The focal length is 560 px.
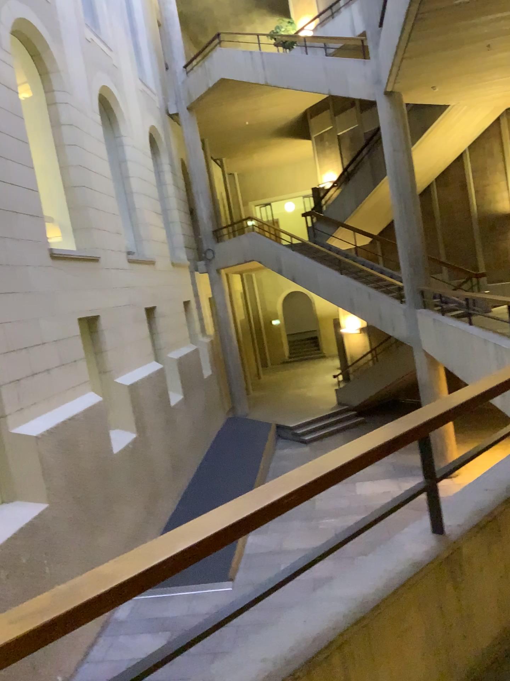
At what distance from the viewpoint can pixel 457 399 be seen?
83.3 inches

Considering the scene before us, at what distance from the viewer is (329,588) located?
1.81 meters

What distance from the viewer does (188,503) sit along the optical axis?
150 cm

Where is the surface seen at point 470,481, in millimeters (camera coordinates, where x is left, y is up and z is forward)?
(-915, -627, 2389)

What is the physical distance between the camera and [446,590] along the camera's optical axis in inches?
76.7

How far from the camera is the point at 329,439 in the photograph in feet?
6.22

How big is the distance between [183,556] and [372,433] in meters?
0.79

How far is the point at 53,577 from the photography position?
1.22 meters

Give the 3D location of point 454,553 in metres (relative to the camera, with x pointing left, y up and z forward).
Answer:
(-0.71, -0.78, 1.99)

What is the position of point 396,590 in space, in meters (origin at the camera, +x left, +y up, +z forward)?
(-0.45, -0.81, 1.79)

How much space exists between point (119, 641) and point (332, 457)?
29.6 inches

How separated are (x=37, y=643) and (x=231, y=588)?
1.75 ft

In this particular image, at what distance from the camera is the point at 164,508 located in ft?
4.82

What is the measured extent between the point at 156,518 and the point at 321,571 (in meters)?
0.71

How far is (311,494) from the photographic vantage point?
5.25ft

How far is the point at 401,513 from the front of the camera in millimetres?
2033
